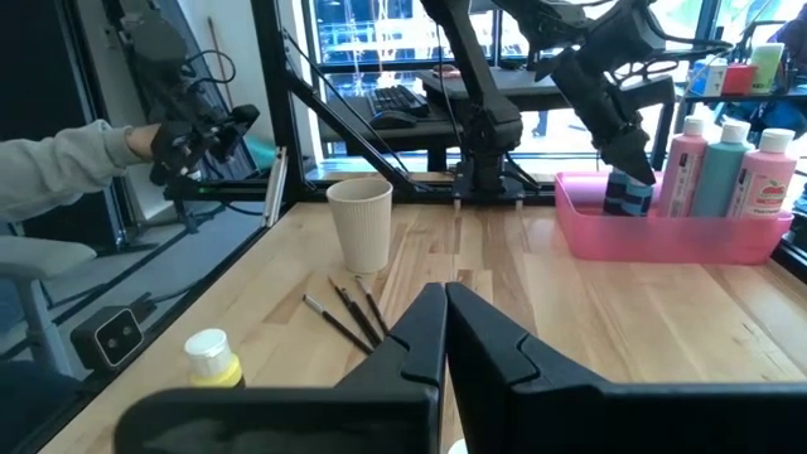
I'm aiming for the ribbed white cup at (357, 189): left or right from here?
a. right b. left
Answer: b.
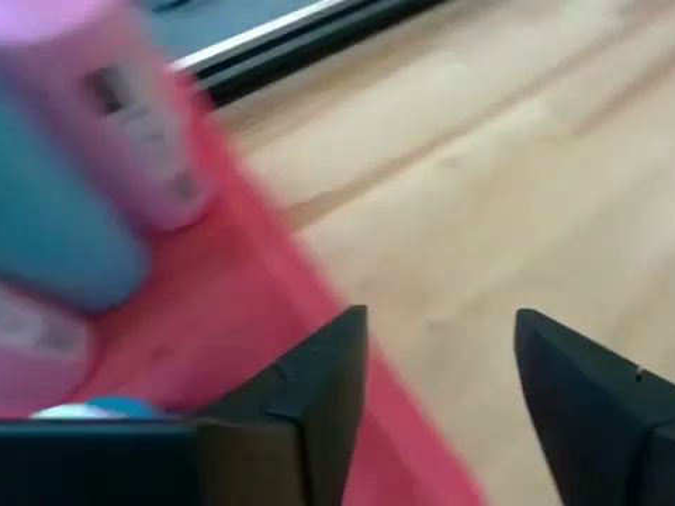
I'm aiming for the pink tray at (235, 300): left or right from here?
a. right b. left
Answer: b.
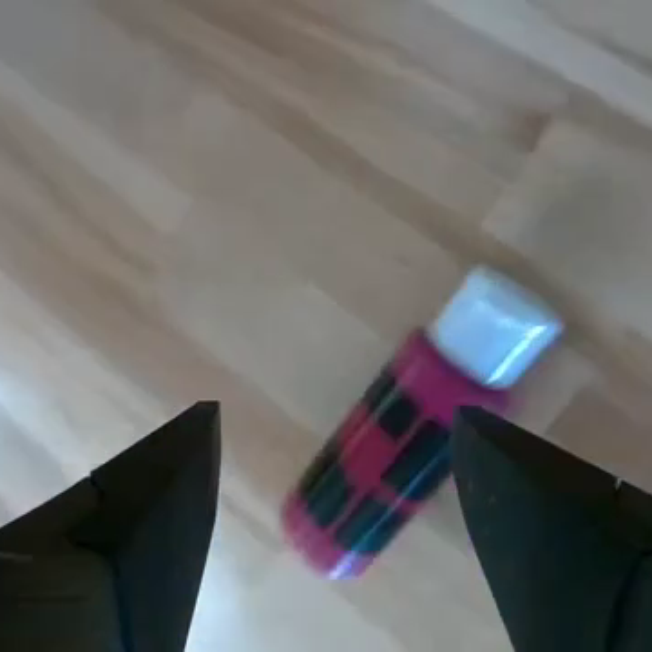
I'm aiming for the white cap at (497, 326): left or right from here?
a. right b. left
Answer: a.
